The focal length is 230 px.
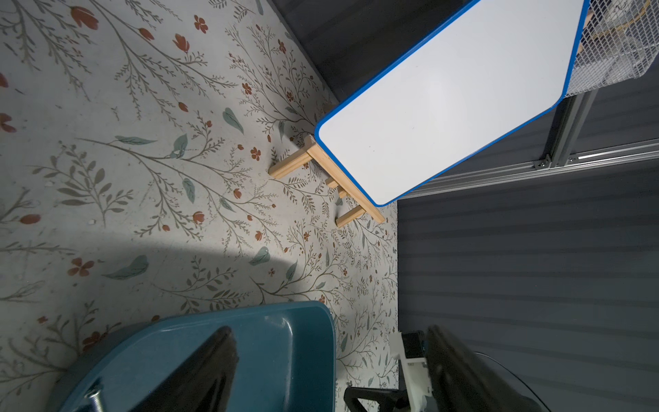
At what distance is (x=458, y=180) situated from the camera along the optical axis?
2.513 ft

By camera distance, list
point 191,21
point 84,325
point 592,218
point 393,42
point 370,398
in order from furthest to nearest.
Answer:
1. point 592,218
2. point 393,42
3. point 370,398
4. point 191,21
5. point 84,325

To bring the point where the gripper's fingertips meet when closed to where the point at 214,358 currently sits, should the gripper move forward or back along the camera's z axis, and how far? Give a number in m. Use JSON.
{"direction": "back", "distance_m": 0.017}

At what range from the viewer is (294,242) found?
344mm

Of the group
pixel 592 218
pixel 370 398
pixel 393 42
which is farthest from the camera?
pixel 592 218

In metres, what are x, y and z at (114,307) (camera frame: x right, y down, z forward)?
(-0.158, 0.070, 0.170)

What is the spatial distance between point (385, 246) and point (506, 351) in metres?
0.377

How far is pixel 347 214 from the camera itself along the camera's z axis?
0.436 metres

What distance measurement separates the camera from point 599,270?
54.3cm

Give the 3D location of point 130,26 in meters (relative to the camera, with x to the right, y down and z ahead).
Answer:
(-0.172, -0.146, 0.200)

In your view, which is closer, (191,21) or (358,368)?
(191,21)

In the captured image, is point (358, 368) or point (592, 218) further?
point (592, 218)

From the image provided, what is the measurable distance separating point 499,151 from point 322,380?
2.321 ft

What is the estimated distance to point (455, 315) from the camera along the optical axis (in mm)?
662

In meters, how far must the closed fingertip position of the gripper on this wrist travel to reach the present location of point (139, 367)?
0.176

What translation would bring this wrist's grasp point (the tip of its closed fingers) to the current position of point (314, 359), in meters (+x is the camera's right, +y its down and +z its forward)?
(-0.018, 0.132, 0.197)

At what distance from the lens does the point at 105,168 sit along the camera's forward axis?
175 millimetres

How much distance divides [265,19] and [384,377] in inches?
27.98

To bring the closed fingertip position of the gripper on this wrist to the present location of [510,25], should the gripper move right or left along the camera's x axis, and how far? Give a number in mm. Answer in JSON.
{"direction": "right", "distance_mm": 182}

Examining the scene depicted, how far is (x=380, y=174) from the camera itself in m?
0.351

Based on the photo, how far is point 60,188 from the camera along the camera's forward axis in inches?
6.08

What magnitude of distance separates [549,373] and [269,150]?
763 mm

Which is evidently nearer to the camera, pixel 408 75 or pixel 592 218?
pixel 408 75

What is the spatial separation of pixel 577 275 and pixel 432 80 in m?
0.645

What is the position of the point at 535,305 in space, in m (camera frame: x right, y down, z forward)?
(0.524, 0.234, 0.581)

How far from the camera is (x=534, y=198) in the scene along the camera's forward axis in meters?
0.658

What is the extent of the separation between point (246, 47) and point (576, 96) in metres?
0.612
